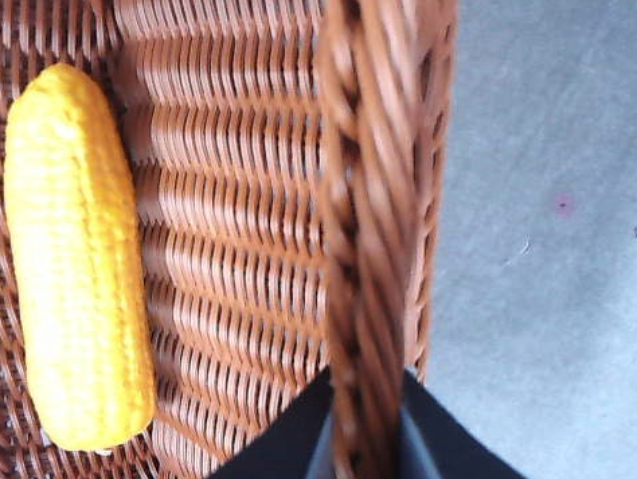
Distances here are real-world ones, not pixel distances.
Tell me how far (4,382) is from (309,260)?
0.143 metres

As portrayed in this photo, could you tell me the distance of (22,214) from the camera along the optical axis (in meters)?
0.219

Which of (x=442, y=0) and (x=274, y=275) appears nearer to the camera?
(x=442, y=0)

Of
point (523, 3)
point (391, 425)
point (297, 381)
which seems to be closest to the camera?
point (391, 425)

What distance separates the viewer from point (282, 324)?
0.195 metres

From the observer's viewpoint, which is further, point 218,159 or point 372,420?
point 218,159

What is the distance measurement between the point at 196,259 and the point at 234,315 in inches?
1.02

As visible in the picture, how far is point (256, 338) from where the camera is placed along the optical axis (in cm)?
20.4

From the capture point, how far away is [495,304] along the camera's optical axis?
30.7 cm

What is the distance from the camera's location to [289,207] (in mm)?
187

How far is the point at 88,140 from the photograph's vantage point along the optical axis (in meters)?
0.221

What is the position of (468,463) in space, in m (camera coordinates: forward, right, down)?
(0.087, 0.022, 0.033)

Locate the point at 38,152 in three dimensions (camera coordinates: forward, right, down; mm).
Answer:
(216, -94, -29)

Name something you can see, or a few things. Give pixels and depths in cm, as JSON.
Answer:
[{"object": "corn cob", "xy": [77, 260], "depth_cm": 22.1}, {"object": "basket", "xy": [269, 172], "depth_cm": 19.2}]

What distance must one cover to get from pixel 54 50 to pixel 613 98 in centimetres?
24.3

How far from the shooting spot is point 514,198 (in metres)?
0.298

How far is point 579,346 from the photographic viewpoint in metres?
0.301

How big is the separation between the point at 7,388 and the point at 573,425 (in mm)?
264
